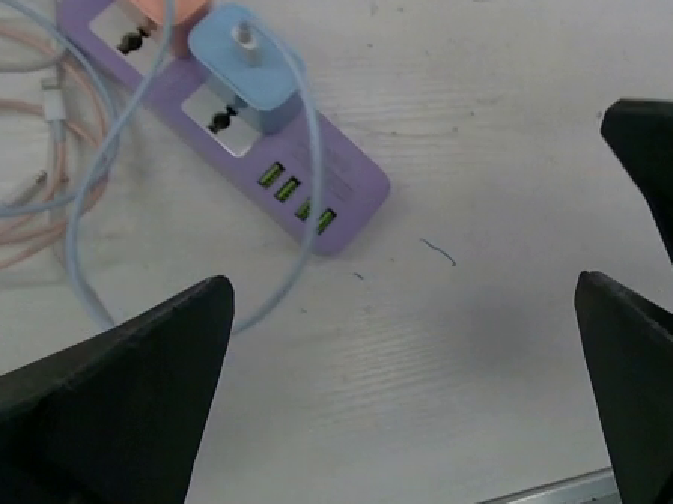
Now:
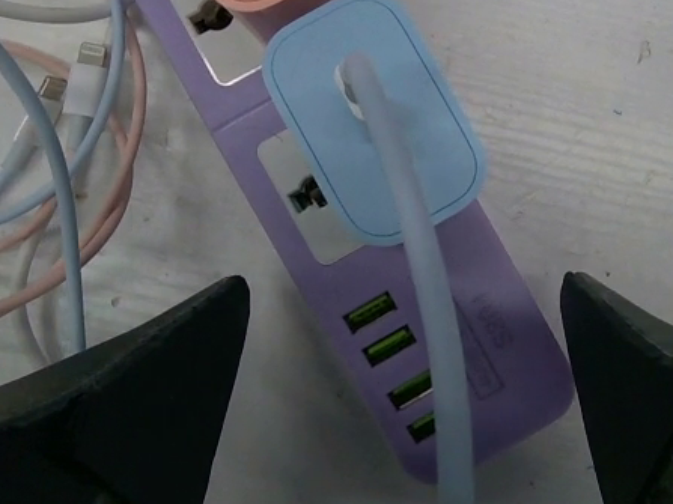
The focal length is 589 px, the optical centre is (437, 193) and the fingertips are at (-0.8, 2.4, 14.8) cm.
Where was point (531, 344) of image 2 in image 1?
[360, 165]
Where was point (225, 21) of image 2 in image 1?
[137, 45]
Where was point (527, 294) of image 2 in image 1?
[349, 141]
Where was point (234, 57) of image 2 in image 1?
[150, 63]
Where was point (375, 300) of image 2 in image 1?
[272, 168]
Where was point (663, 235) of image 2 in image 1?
[415, 104]
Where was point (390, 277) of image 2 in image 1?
[276, 153]
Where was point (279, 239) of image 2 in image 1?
[207, 154]
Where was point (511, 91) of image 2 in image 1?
[307, 48]
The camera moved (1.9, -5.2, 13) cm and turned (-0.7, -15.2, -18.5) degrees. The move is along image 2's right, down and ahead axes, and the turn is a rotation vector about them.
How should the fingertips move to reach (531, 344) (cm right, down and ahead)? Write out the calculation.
In image 1: (360, 165)
Lens distortion: small
Without the rotation = (360, 165) rotated by (0.7, 15.2, 18.5) degrees = (529, 160)
Parallax in y = 160 − 344 = -184 px
Pixels from centre = 160 − 193 = -33 px
Depth = (focal length × move down − pixels from centre × move ahead) / parallax = (589 × (-5.2) − (-33) × 13) / (-184) = (-3062.8 − (-429)) / (-184) = -2633.8 / (-184) = 14.3 cm
Right of the camera = (x − centre x) × depth / focal length = (531 − 437) × 14.3 / 589 = 2.3 cm
Down from the camera = (y − centre y) × depth / focal length = (344 − 193) × 14.3 / 589 = 3.7 cm
Offset = (right, down, depth) − fingertips = (2.3, 3.7, 14.3) − (-0.8, 2.4, 14.8) = (3.1, 1.3, -0.5) cm
Is that point where the fingertips would close? maybe
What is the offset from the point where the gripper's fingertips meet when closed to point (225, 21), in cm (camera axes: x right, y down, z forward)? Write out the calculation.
In image 1: (137, 45)
Lens distortion: small
Without the rotation = (137, 45) rotated by (0.7, 15.2, 18.5) degrees = (368, -8)
Parallax in x = 368 − 225 = 143 px
Pixels from centre = 368 − 437 = -69 px
Depth = (focal length × move right − pixels from centre × move ahead) / parallax = (589 × 1.9 − (-69) × 13) / 143 = (1119.1 − (-897)) / 143 = 2016.1 / 143 = 14.1 cm
Right of the camera = (x − centre x) × depth / focal length = (225 − 437) × 14.1 / 589 = -5.1 cm
Down from the camera = (y − centre y) × depth / focal length = (21 − 193) × 14.1 / 589 = -4.1 cm
Offset = (right, down, depth) − fingertips = (-5.1, -4.1, 14.1) − (-0.8, 2.4, 14.8) = (-4.3, -6.5, -0.7) cm
Is that point where the fingertips would close? no
